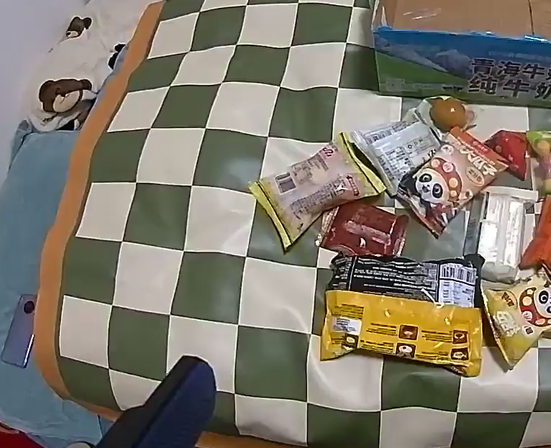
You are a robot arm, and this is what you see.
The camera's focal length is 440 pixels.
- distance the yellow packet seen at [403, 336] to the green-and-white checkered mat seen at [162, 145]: 37.6 centimeters
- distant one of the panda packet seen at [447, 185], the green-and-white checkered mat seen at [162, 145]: The green-and-white checkered mat
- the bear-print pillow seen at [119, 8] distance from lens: 118.9 centimeters
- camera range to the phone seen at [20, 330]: 81.7 centimeters
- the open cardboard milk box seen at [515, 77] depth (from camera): 43.5 centimeters
